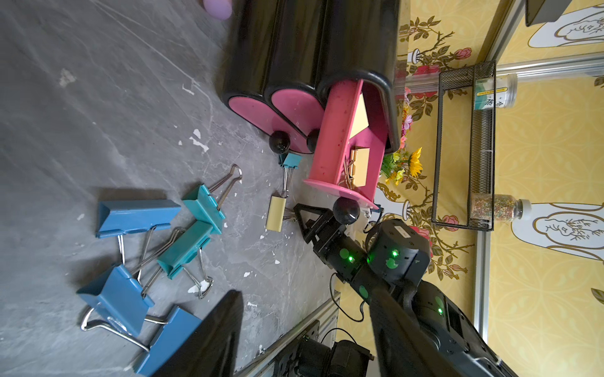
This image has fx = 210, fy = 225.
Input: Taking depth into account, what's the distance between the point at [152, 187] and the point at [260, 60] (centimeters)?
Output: Somewhere around 15 cm.
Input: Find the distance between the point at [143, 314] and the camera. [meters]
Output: 0.17 m, roughly.
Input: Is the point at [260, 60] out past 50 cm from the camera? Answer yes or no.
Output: no
